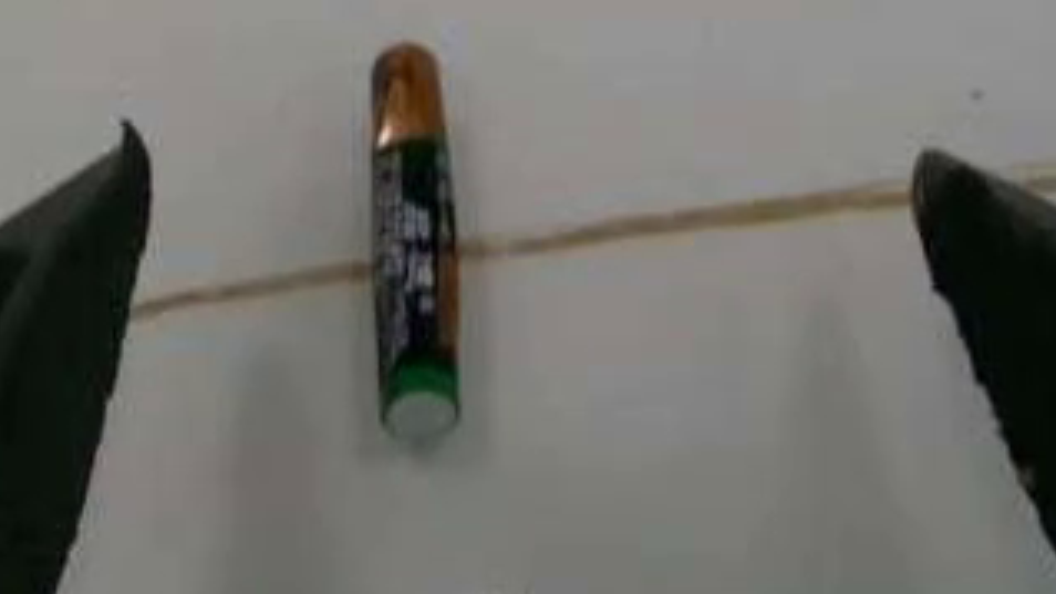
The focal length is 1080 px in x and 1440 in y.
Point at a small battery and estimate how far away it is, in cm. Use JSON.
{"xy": [410, 243], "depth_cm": 13.7}
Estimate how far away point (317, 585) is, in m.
0.13
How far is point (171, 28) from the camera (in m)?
0.17
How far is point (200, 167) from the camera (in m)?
0.16
